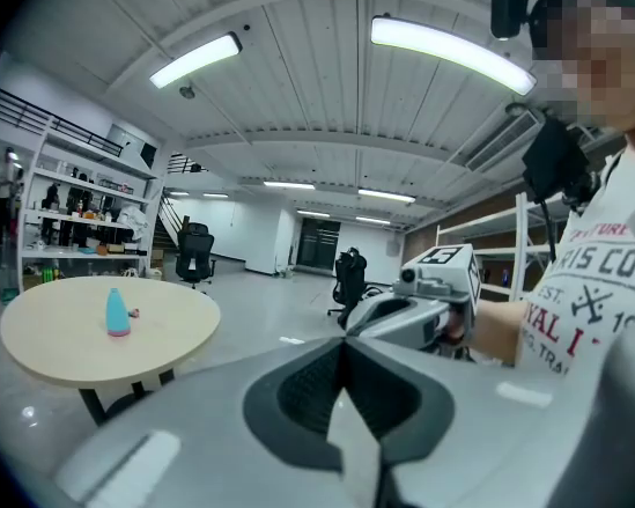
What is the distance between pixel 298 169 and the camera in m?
3.732

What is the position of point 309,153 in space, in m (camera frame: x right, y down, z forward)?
(-0.178, -1.863, 2.971)

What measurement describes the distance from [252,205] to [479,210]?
603.1 cm

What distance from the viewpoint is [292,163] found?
11.468ft

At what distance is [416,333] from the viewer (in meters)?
0.126

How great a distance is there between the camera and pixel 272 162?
3.557m

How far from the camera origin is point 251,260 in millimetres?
5598

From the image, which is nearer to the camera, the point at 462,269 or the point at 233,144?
the point at 462,269

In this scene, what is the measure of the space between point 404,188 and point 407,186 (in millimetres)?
133

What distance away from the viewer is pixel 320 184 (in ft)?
13.888

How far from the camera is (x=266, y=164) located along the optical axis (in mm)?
3656

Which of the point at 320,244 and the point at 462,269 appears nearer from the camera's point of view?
the point at 462,269

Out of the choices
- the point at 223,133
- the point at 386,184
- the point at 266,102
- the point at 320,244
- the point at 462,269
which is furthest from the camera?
the point at 320,244

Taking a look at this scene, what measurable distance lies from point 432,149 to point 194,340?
10.128 feet

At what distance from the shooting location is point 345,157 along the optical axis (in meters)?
2.924

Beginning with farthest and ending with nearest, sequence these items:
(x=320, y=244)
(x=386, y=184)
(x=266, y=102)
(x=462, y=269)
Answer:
(x=320, y=244) → (x=386, y=184) → (x=266, y=102) → (x=462, y=269)

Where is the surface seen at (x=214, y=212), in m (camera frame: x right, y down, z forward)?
(-3.624, -1.439, 5.662)

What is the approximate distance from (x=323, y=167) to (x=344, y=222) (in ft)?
7.048

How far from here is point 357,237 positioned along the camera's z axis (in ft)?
17.152

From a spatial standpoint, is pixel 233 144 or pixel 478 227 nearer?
pixel 478 227

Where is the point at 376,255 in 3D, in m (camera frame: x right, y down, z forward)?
(1.813, 0.038, 5.162)

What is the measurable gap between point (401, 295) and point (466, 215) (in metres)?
4.154

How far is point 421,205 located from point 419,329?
4651 millimetres
